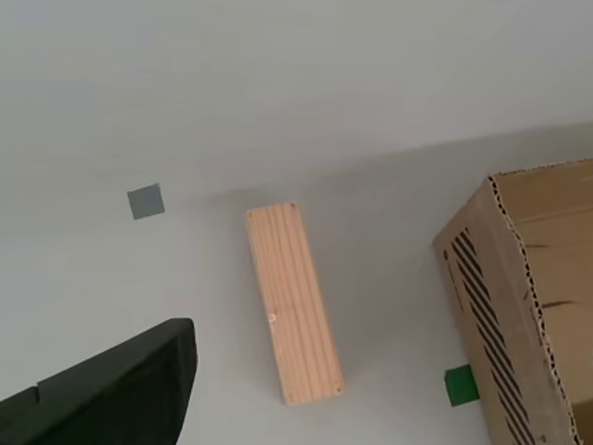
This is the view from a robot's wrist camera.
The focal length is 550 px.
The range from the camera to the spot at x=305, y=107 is 44.1 centimeters.
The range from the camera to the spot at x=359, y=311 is 38.9 centimeters.
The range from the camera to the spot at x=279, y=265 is 33.7 centimeters.
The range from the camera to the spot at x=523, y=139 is 44.0 centimeters.
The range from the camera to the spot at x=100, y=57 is 45.0 centimeters.
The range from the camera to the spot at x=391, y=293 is 39.5 centimeters.
